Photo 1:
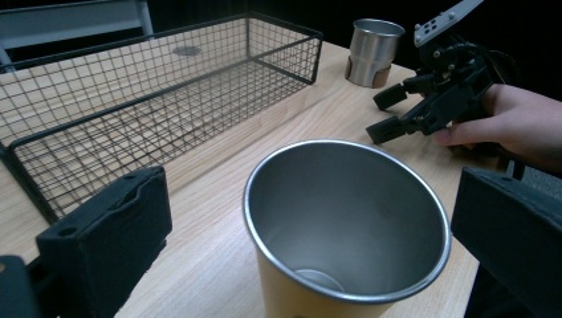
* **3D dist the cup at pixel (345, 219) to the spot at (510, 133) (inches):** 8
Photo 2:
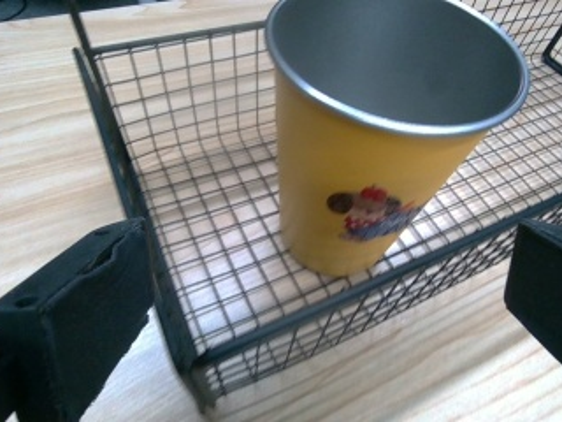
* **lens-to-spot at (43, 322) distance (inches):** 2
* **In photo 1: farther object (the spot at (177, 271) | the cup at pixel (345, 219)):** spot at (177, 271)
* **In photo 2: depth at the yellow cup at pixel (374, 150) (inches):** 4
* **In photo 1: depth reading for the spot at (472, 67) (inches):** 11
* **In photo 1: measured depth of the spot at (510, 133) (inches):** 11
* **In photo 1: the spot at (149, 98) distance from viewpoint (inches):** 9
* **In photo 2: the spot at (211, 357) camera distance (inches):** 4
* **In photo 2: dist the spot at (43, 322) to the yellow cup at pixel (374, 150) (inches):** 3
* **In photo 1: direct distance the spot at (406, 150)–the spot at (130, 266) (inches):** 13
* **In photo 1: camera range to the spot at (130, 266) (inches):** 3
